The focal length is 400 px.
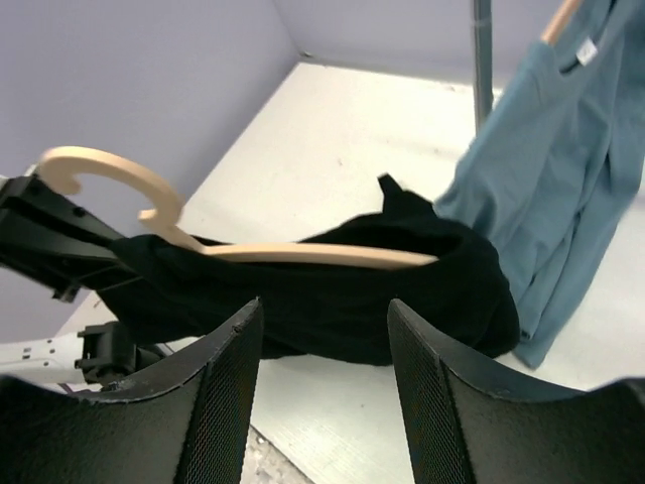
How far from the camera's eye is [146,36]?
74.6 cm

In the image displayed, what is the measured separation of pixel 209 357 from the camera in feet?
0.300

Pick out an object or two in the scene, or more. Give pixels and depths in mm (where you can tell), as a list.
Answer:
- hanger [303, 253]
- t-shirt [353, 303]: 274 mm

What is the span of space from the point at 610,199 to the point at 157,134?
2.680 ft

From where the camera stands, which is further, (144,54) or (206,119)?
(206,119)

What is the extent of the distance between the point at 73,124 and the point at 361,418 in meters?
0.701

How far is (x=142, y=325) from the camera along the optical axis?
0.381 metres

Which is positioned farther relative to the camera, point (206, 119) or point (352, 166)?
point (206, 119)

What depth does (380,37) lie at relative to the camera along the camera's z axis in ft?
2.680

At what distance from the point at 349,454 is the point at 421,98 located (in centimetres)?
63.3

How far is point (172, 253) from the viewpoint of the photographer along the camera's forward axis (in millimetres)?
285

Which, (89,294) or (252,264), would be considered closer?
(252,264)

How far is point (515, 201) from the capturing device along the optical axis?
397 mm

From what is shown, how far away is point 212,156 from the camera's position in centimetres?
94.7

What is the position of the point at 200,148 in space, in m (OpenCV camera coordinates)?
(-0.302, -0.231, 0.916)

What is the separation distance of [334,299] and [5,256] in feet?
0.840

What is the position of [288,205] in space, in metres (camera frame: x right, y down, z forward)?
(-0.080, -0.082, 0.760)

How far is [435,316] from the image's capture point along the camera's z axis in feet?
0.877
